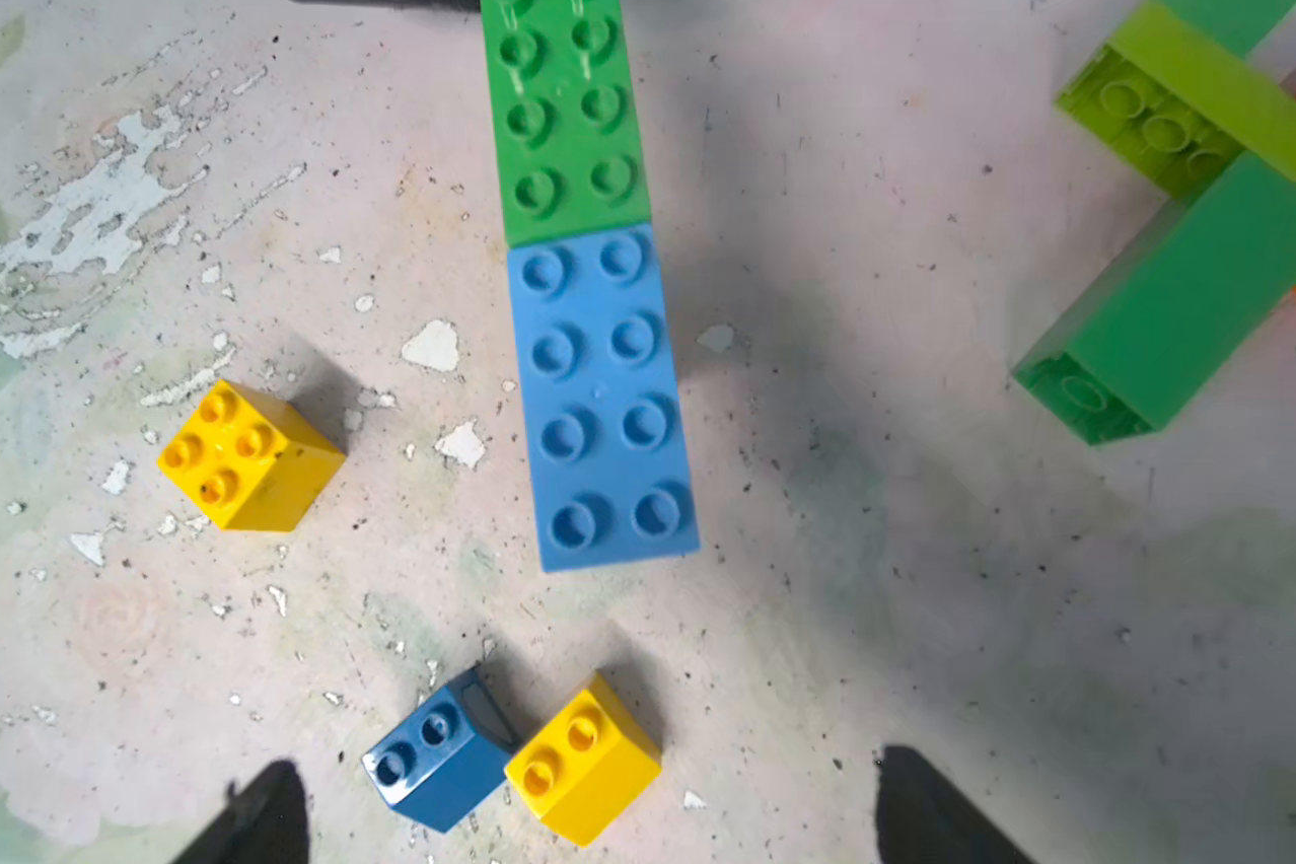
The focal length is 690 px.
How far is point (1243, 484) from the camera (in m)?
0.211
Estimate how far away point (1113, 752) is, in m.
0.201
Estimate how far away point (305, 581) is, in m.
0.240
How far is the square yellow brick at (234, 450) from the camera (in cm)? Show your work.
Physical size ≈ 4.7 cm
Opposite edges: (190, 417), (309, 507)
Size in pixels = sqrt((309 - 190)^2 + (507 - 417)^2) = 149 px
Depth = focal length * physical size / size in pixels = 690 * 4.7 / 149 = 21.8 cm
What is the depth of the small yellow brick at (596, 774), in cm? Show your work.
Physical size ≈ 3.4 cm
Opposite edges: (546, 724), (628, 805)
Size in pixels = sqrt((628 - 546)^2 + (805 - 724)^2) = 115 px
Depth = focal length * physical size / size in pixels = 690 * 3.4 / 115 = 20.4 cm
